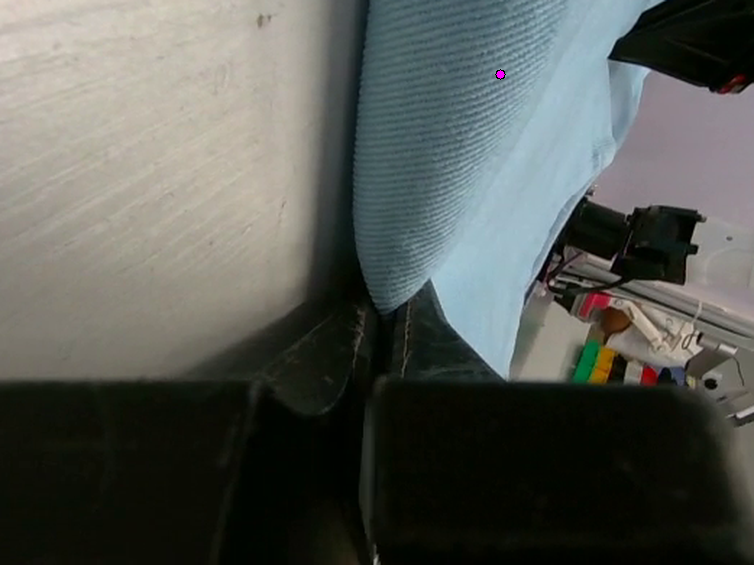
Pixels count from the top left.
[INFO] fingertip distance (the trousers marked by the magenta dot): 0.071 metres
